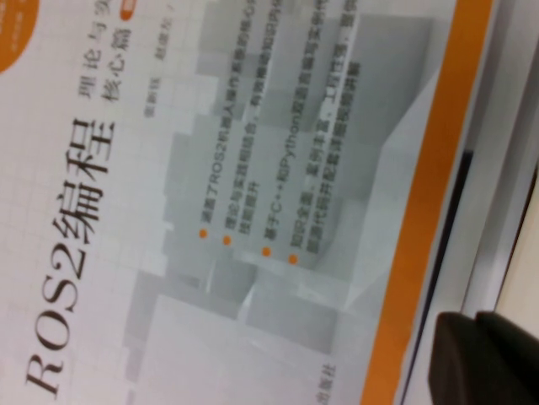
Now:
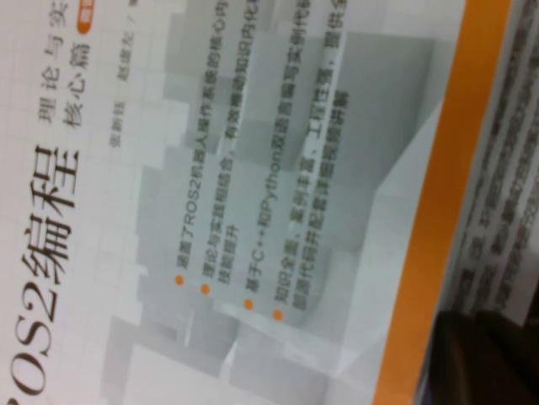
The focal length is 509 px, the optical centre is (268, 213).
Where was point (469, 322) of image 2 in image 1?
on the gripper
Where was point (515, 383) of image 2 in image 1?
on the gripper
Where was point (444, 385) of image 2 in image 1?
on the gripper
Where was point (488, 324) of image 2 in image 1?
on the gripper
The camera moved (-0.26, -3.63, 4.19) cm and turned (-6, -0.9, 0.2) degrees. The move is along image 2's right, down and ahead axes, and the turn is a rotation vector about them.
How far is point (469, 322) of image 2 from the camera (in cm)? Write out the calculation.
Same point in image 1: it moves with the camera, so can't triangulate
Depth by eye ≈ 10.7 cm
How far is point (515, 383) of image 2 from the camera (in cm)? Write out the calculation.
Same point in image 1: it moves with the camera, so can't triangulate
Depth by eye ≈ 8.5 cm
